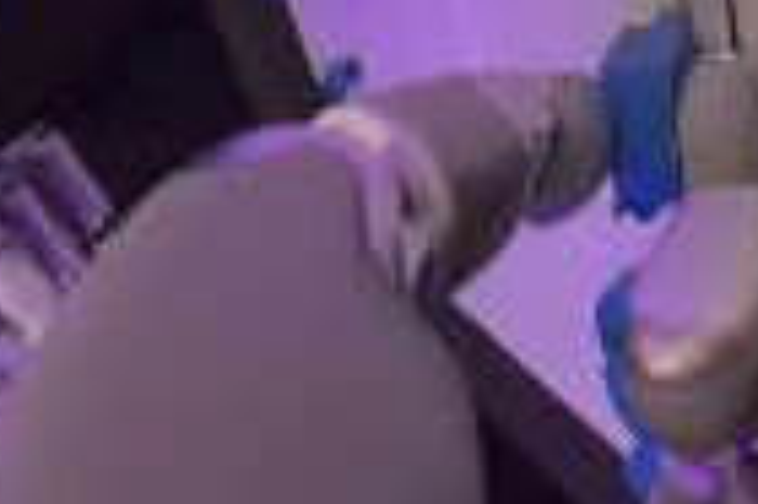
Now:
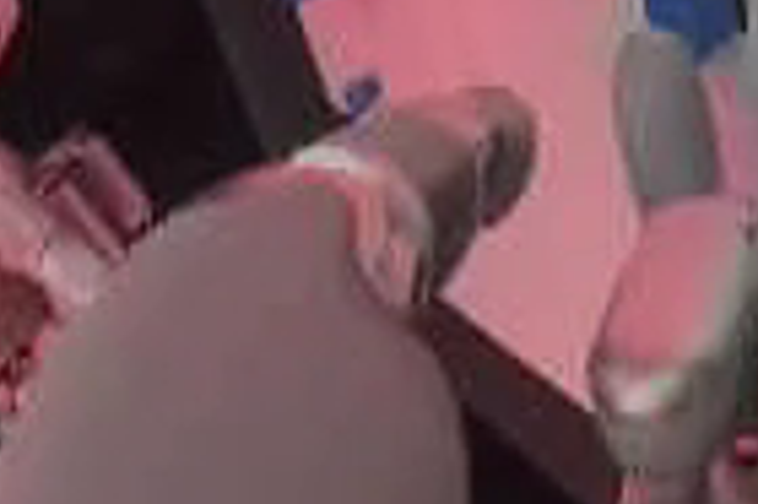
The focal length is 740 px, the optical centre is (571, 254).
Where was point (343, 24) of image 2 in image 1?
[326, 8]
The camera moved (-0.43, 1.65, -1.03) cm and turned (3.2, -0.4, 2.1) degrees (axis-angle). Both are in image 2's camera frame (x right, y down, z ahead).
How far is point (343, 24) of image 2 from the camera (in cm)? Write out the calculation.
Same point in image 1: (326, 8)
Lens distortion: too large to triangulate
Depth by eye ≈ 29.9 cm
